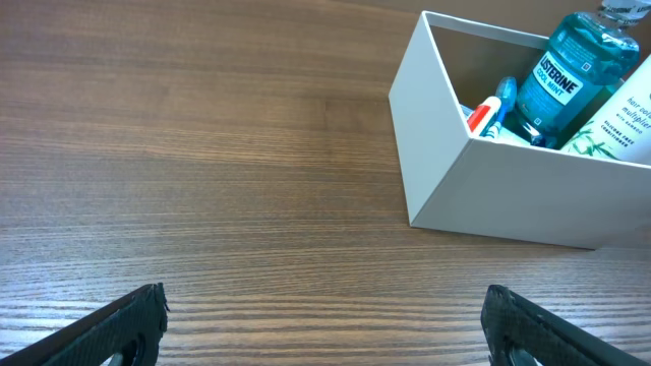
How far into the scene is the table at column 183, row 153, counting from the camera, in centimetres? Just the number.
28.5

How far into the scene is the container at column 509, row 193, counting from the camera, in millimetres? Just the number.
238

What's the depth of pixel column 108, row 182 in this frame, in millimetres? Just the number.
253

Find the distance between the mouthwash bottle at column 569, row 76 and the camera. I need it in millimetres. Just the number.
299

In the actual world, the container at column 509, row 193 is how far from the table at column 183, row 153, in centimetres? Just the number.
26.2

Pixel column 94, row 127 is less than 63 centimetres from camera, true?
yes

